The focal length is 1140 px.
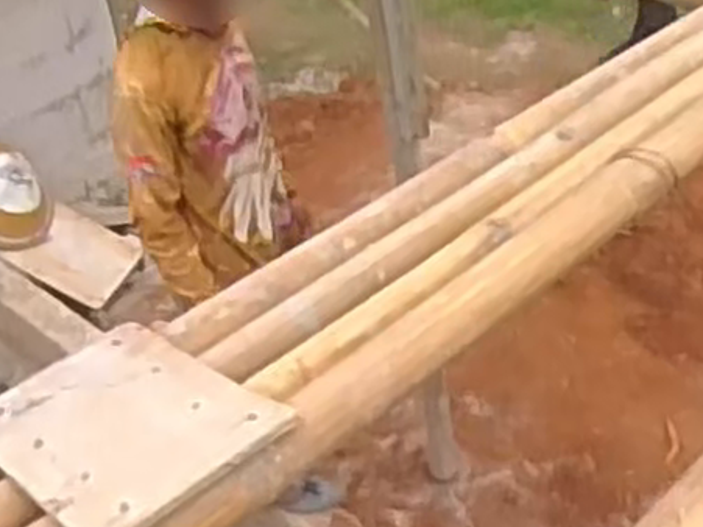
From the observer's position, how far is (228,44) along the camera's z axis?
96.99 inches

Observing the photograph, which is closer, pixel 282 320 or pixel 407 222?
pixel 282 320

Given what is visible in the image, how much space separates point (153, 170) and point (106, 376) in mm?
1411

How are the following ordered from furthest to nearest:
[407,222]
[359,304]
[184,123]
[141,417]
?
[184,123]
[407,222]
[359,304]
[141,417]

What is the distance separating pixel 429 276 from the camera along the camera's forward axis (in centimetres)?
104.1

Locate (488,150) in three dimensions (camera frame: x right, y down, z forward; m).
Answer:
(0.151, -0.124, 1.243)

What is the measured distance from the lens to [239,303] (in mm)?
1096

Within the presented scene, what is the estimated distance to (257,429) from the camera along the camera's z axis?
2.843ft

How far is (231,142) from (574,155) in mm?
1386

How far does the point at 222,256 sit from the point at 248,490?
1.73 metres

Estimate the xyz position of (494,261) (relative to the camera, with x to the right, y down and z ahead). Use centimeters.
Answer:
(13.0, -0.2, 102.3)

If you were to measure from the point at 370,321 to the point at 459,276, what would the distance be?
0.294 feet

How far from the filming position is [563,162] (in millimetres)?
1158

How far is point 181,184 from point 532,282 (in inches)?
60.88

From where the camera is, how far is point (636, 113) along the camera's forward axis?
1.24 meters

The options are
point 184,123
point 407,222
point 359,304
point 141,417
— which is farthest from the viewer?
point 184,123

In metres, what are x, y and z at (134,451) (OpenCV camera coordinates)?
(-0.165, 0.144, 0.899)

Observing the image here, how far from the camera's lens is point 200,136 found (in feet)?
8.02

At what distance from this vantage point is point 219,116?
2443 millimetres

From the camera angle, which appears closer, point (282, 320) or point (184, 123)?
point (282, 320)

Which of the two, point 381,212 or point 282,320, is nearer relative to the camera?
point 282,320

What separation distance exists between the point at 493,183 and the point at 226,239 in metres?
1.46

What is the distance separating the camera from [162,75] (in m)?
2.36
